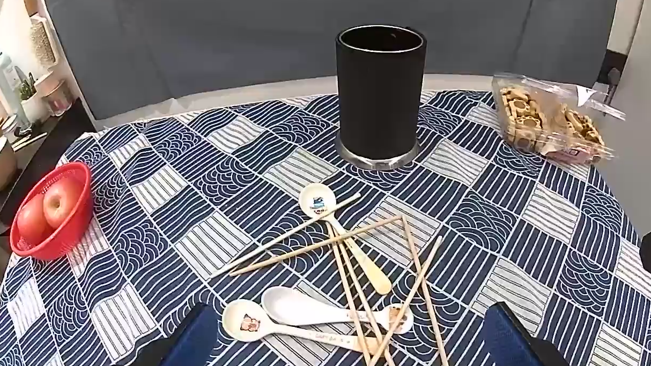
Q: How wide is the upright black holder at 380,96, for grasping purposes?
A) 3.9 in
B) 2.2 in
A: A)
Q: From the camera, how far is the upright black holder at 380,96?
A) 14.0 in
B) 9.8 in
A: A)
